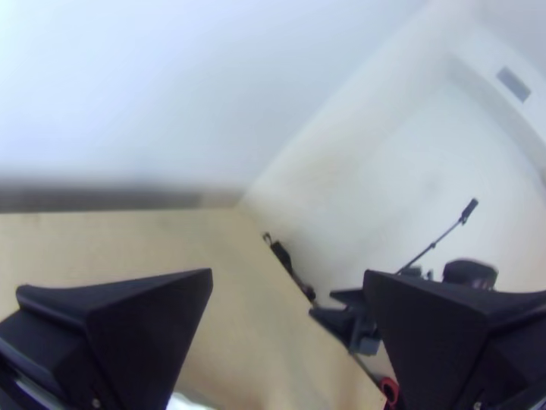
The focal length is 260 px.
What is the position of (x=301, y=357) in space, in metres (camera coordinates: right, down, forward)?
(0.060, 0.343, 0.515)

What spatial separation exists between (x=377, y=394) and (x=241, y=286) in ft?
1.64

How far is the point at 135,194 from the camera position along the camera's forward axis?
755 mm

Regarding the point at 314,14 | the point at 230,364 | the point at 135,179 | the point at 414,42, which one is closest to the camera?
the point at 230,364

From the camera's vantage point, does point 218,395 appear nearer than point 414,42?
Yes

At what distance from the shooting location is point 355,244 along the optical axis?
1.79 metres

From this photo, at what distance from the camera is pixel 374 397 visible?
0.53 metres

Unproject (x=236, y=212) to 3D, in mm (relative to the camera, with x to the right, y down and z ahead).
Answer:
(-107, 23, 774)

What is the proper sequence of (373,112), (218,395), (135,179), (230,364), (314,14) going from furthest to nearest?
(373,112), (135,179), (314,14), (230,364), (218,395)

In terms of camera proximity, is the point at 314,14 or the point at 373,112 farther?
the point at 373,112

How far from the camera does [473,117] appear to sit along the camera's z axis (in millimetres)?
1333

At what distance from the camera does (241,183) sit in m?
1.08

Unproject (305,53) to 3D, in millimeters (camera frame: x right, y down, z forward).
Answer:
(95, -462, 698)

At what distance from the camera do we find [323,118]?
1.04 meters

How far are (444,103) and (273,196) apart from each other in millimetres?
1359

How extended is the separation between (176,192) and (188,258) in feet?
1.38

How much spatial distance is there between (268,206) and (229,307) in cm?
93.4

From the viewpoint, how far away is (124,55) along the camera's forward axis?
40.8 centimetres

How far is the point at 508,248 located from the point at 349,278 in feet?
3.95

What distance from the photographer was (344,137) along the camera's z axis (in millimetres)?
1294

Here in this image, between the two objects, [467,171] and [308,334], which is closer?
[308,334]

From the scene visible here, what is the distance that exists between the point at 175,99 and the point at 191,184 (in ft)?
1.22

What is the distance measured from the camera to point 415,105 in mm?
1495
